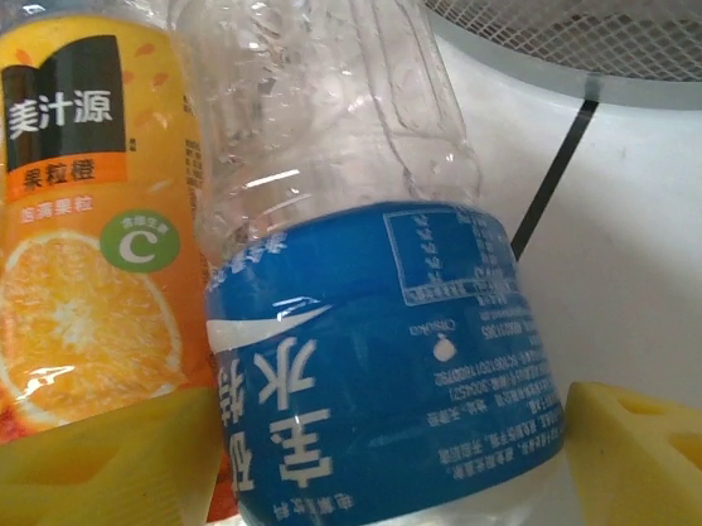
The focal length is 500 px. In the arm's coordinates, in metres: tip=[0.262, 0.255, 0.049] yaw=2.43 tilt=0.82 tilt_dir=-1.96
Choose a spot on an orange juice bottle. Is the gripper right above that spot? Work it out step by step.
Orange juice bottle: pixel (81, 273)
Where the gripper would land: (393, 412)
Gap right in the picture ≈ -0.062 m
Gap up in the picture ≈ 0.028 m
Picture right, in the arm's axes = (cos(yaw), sin(yaw)) = (cos(2.43), sin(2.43)) = (-0.757, 0.653)
Picture up, in the arm's axes = (-sin(yaw), cos(yaw)) = (-0.653, -0.757)
Move = gap right * picture right + gap up * picture up = -0.062 * (-0.757, 0.653) + 0.028 * (-0.653, -0.757) = (0.029, -0.062) m
New position = tip + move = (0.262, 0.255) + (0.029, -0.062) = (0.291, 0.193) m
Length of the move = sqrt(0.029^2 + (-0.062)^2) = 0.068 m
Lined up (within 0.02 m)? 0.068 >= 0.02, so no
